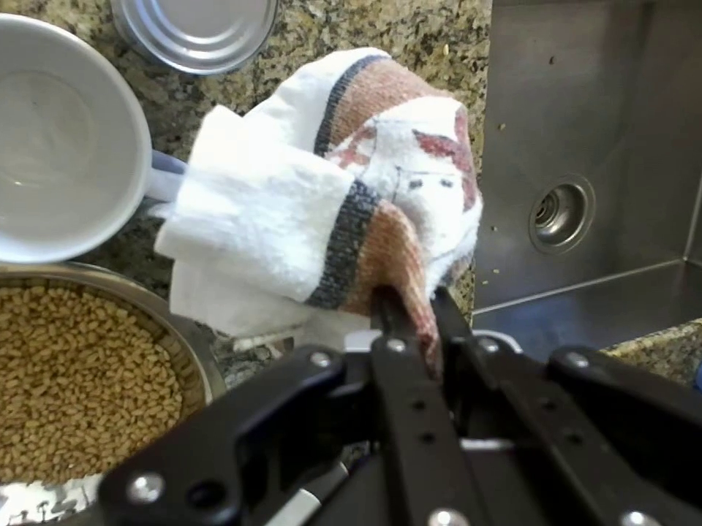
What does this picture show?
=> A black gripper holds a white towel with dark and brown stripes over a speckled counter, with a white mug, a metal bowl of small tan grains or beans and a metal sink nearby.
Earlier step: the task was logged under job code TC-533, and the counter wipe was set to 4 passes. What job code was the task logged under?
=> The task was logged under job code TC-533.
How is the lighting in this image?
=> Bright, with some washed-out white areas
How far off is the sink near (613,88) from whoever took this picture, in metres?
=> approx. 0.729m
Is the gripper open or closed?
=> Closed on the cloth
